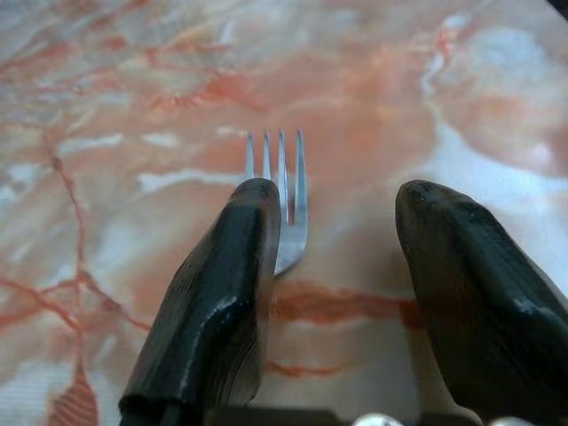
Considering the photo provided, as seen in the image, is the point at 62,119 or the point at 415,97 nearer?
the point at 415,97

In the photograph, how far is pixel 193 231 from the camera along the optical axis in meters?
0.130

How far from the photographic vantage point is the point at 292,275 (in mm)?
110

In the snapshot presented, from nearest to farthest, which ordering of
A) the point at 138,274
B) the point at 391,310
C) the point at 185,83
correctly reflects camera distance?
the point at 391,310
the point at 138,274
the point at 185,83

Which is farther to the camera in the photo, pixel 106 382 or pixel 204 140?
pixel 204 140

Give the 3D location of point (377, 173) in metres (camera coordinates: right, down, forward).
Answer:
(0.034, -0.013, 0.130)

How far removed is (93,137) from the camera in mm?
185

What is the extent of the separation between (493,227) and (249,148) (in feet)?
0.338

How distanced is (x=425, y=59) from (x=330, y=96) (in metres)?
0.050

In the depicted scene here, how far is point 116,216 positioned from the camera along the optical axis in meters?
0.143

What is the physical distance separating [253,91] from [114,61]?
0.122m

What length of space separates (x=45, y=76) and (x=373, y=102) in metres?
0.229

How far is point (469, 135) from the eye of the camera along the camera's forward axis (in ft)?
0.436

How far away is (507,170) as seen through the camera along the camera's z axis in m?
0.119

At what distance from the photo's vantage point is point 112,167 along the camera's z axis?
6.49 inches

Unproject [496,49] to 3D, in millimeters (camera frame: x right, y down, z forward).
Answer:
(98, -75, 164)

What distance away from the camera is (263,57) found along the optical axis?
0.202 m

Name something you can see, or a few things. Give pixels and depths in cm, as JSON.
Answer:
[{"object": "metal fork", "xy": [292, 238], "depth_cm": 11.6}]
